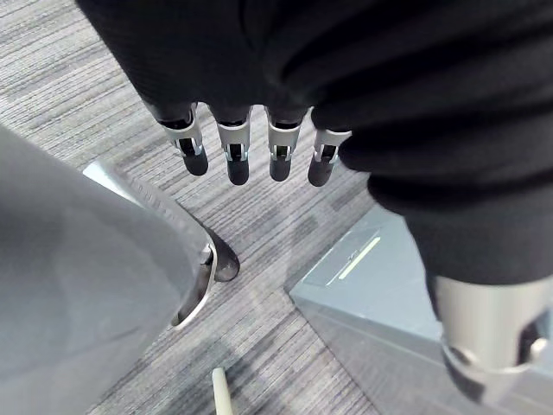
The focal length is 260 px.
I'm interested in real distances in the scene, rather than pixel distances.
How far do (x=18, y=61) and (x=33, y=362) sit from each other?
2.069 feet

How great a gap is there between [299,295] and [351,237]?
0.524 ft

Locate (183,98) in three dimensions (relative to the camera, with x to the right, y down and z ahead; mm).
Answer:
(-33, -39, 87)

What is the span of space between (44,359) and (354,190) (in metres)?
0.561

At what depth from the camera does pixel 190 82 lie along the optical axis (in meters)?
0.077

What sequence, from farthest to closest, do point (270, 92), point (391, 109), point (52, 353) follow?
point (52, 353)
point (270, 92)
point (391, 109)

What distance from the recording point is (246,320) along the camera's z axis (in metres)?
0.507

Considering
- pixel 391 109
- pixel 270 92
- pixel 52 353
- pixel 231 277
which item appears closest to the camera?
pixel 391 109

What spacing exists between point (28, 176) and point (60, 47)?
58.2cm

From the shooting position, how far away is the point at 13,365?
0.097 m

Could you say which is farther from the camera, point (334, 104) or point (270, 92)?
point (270, 92)

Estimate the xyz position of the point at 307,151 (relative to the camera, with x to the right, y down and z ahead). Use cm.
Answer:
(5.2, -13.9, 57.0)

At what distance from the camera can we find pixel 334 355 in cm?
53.0

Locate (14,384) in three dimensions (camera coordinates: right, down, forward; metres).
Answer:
(-0.107, 0.067, 0.100)

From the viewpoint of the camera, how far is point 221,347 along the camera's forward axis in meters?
0.492

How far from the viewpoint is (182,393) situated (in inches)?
18.53

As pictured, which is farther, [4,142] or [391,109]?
[4,142]

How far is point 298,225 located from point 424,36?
51.4 cm

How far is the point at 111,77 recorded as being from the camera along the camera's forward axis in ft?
1.629

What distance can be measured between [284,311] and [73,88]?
1.909ft

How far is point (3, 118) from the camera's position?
451mm

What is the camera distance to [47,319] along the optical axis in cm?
10.7

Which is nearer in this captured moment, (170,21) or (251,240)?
(170,21)
